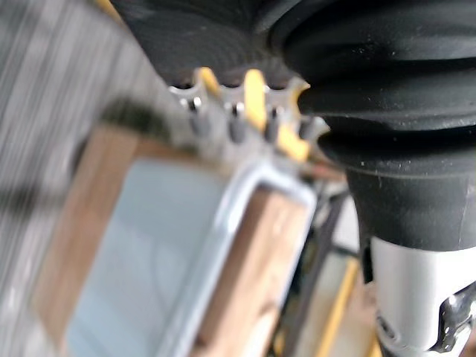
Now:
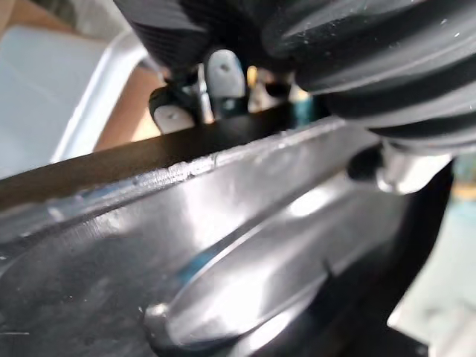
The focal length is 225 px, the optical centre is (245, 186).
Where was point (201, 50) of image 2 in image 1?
moved
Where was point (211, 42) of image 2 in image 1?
moved
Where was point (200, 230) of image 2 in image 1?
out of view
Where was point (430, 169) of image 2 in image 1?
out of view
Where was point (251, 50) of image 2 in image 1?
moved
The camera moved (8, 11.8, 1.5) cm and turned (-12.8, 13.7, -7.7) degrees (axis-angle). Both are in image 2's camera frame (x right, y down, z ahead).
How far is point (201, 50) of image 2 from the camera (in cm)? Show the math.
In image 1: it moved, so can't triangulate
Estimated depth ≈ 6.7 cm
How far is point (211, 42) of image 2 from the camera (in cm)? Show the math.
In image 1: it moved, so can't triangulate
Estimated depth ≈ 6.5 cm
